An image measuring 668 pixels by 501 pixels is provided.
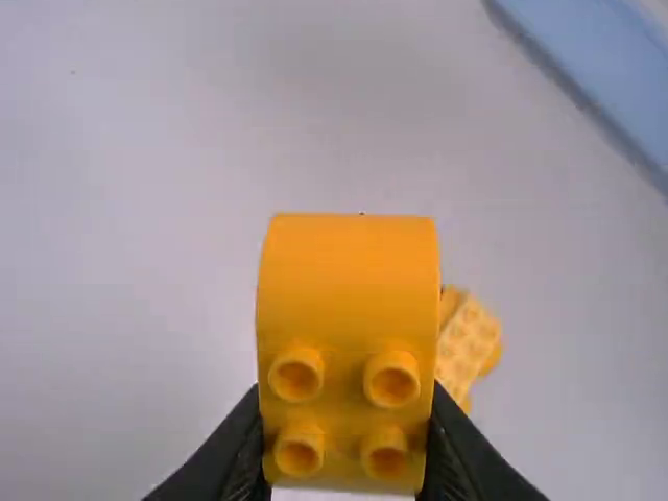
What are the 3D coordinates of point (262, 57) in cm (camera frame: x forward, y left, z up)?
(31.9, 6.3, 15.5)

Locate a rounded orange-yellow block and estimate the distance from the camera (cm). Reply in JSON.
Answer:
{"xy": [350, 283], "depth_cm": 7.4}

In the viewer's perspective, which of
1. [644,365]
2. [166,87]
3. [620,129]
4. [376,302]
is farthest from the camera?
[620,129]

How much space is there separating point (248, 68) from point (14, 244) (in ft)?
0.645

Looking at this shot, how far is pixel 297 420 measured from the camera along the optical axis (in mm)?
78

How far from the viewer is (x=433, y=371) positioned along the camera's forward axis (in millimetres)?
76

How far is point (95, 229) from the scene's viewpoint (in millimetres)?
230

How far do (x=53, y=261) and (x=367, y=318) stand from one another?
214 millimetres

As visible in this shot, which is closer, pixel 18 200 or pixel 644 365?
pixel 18 200

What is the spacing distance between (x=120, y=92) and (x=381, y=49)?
0.226 meters

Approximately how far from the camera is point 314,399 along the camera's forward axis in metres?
0.077

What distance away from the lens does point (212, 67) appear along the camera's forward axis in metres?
0.299

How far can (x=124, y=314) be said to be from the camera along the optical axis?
0.720ft

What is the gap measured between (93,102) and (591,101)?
1.651ft

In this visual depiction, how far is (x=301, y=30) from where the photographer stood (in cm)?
34.5

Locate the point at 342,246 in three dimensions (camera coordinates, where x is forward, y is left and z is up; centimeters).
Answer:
(7.9, 0.0, 0.1)

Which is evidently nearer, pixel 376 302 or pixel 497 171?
pixel 376 302

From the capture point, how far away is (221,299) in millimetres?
241
